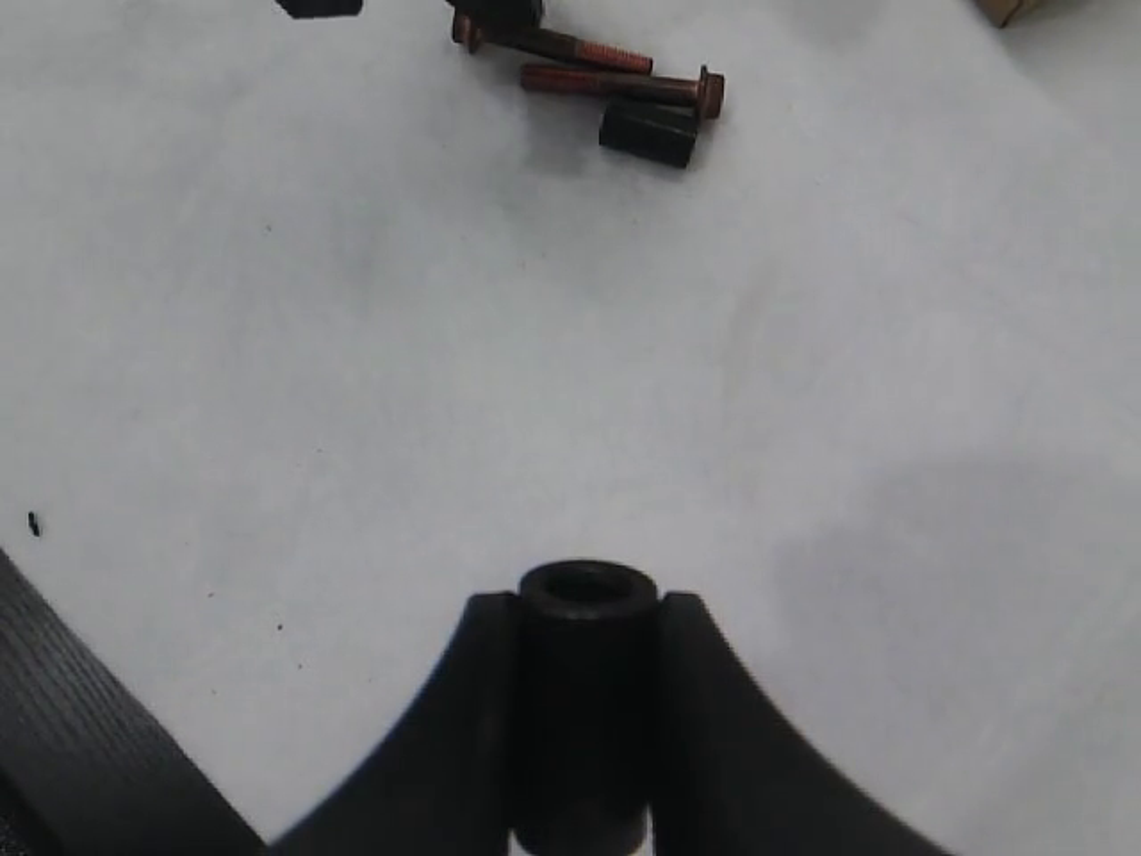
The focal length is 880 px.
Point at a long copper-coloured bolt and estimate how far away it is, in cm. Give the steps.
Pixel: (544, 43)
Edge pixels: (453, 29), (650, 69)
Apparent size = sqrt((650 - 453)**2 + (69 - 29)**2) = 201 px
True size ~ 7.2 cm
Depth = focal length * true size / apparent size = 880 * 7.2 / 201 = 31.5 cm
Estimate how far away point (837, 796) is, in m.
0.07
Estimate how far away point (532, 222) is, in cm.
31.3
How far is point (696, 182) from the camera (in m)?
0.32
